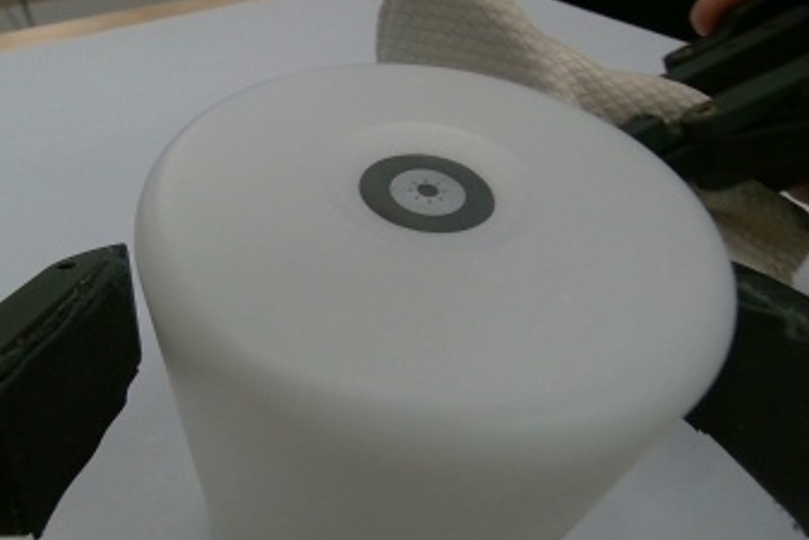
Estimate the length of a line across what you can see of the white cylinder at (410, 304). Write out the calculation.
Actual size ≈ 6.7 cm
Edges: (150, 304), (735, 304)
Apparent size = 735 - 150 = 585 px
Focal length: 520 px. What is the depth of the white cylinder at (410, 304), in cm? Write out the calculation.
Depth = focal length × actual size / apparent size = 520 × 6.7 / 585 = 6.0 cm
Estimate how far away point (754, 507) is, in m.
0.164
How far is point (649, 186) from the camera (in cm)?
7.1
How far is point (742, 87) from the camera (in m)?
0.130
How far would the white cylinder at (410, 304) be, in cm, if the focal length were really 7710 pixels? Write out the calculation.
Depth = focal length × actual size / apparent size = 7710 × 6.7 / 585 = 88.3 cm
